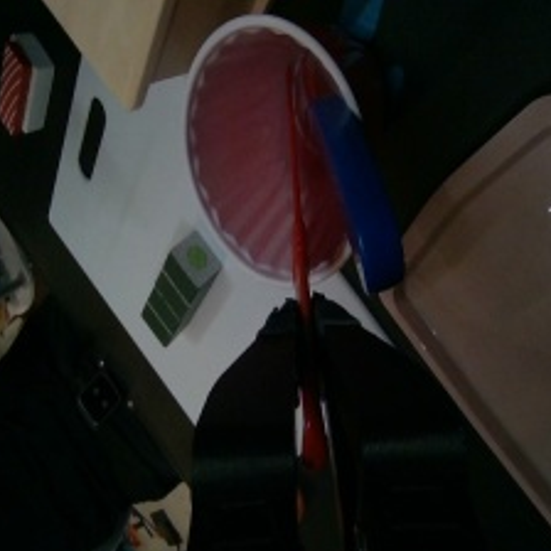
**Question:** How far is the surface at (389, 360) from where the picture was taken? In cm, please. Number only.
**Answer:** 9.0

**Question:** Work out how far the surface at (343, 168) is from the camera's viewpoint. In cm, please. Number only.
**Answer:** 13.0

**Question:** what's the real distance the surface at (75, 276) to the surface at (478, 360)
In cm, please. Number only.
**Answer:** 48.8

**Question:** Find the depth of the surface at (185, 370). In cm, please. Number only.
**Answer:** 46.6

**Question:** Determine whether the surface at (478, 360) is positioned at a distance of less than 20 cm from the camera. Reply YES or NO.
**Answer:** NO.

**Question:** what depth is the surface at (313, 11) at
In cm, please. Number only.
**Answer:** 25.7

